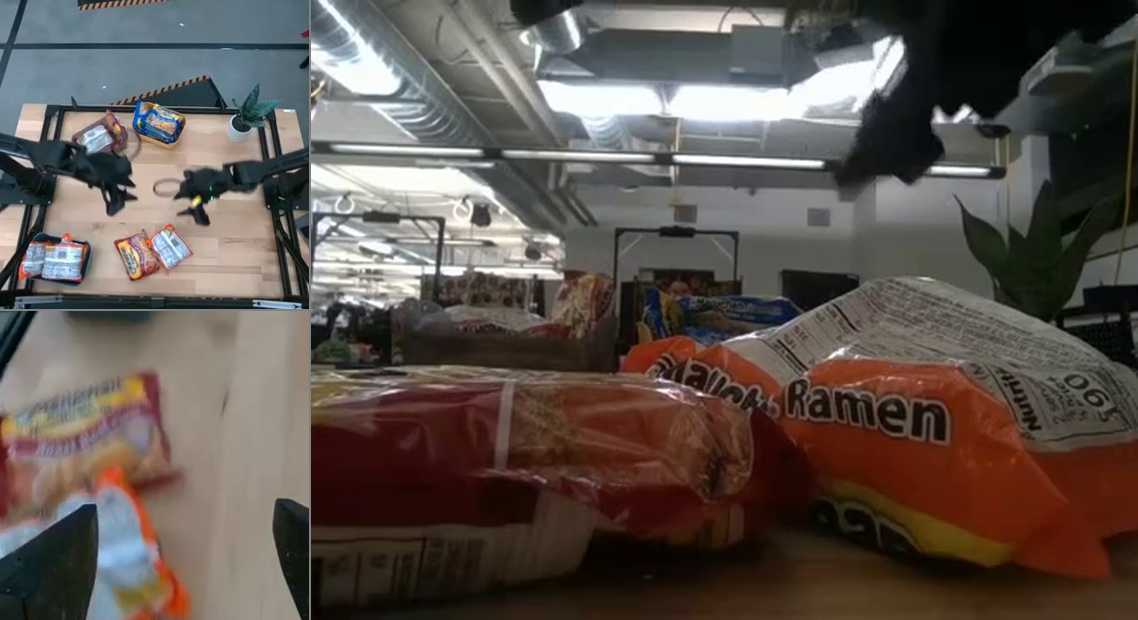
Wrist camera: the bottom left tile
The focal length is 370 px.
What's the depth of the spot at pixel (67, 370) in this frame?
about 365 mm

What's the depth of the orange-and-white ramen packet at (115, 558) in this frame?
about 226 mm

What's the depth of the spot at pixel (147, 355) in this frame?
about 360 mm

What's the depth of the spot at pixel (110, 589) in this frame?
about 217 mm

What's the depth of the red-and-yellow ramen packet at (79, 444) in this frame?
about 284 mm

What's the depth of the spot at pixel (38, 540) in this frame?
about 79 mm

